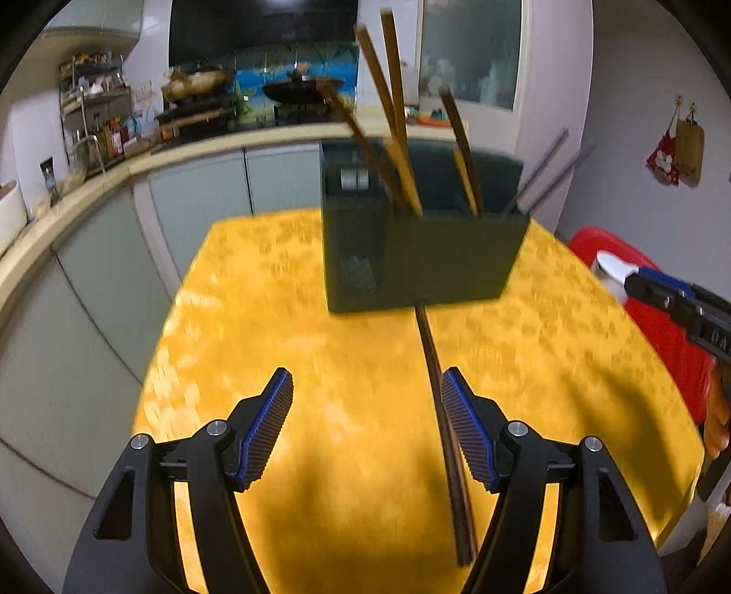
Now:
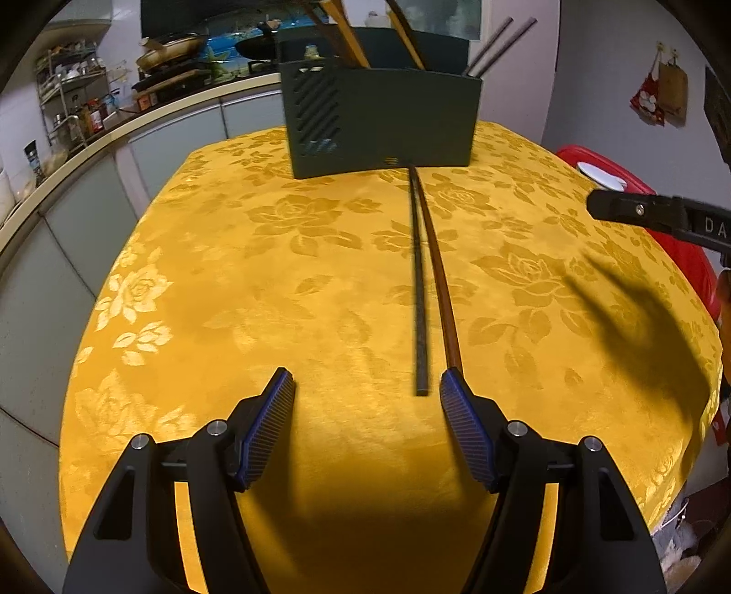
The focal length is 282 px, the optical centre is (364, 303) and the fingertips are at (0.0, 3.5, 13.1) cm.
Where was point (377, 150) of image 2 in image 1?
[416, 292]
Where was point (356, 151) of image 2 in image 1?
[395, 293]
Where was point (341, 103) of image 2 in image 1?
[388, 252]
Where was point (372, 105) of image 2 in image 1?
[419, 253]
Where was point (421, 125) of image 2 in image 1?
[463, 270]
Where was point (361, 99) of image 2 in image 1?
[408, 248]
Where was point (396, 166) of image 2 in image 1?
[431, 302]
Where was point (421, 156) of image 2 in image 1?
[456, 294]
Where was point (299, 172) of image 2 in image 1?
[334, 306]
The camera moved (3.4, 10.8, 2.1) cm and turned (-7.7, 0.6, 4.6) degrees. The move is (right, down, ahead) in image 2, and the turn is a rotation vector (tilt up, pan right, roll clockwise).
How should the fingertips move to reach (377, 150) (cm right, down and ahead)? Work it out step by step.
In image 1: (416, 292)
Lens distortion: too large to triangulate
Depth ≈ 26.3 cm
Right of the camera ≈ 1.4 cm
Down from the camera ≈ -16.0 cm
Offset = (right, down, depth) − fingertips = (1.4, -16.0, 26.3) − (0.0, 3.5, 13.1) = (1.4, -19.5, 13.2) cm
Is that point where the fingertips would close? no
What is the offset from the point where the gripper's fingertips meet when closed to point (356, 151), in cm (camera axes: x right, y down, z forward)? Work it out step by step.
In image 1: (395, 293)
Lens distortion: too large to triangulate
Depth ≈ 25.9 cm
Right of the camera ≈ -0.9 cm
Down from the camera ≈ -15.6 cm
Offset = (right, down, depth) − fingertips = (-0.9, -15.6, 25.9) − (0.0, 3.5, 13.1) = (-0.9, -19.1, 12.8) cm
Is that point where the fingertips would close? no
